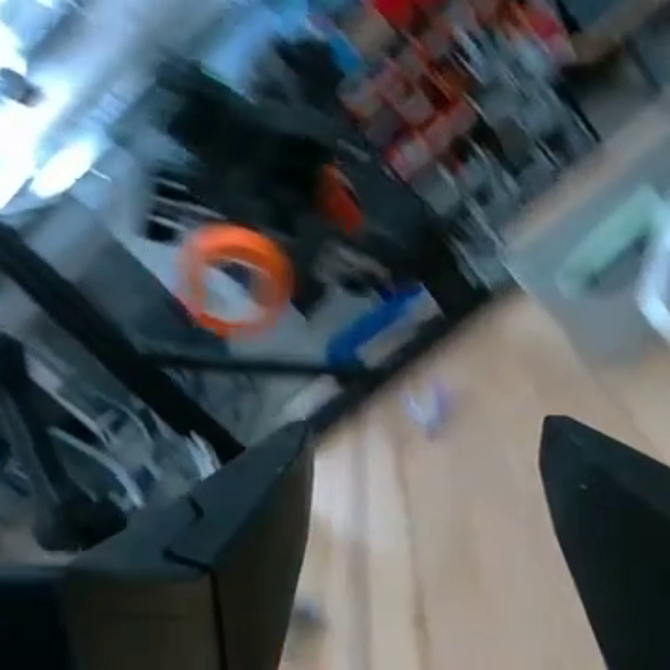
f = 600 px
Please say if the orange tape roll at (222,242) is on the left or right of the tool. left
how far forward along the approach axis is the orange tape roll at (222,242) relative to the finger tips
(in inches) 10.0
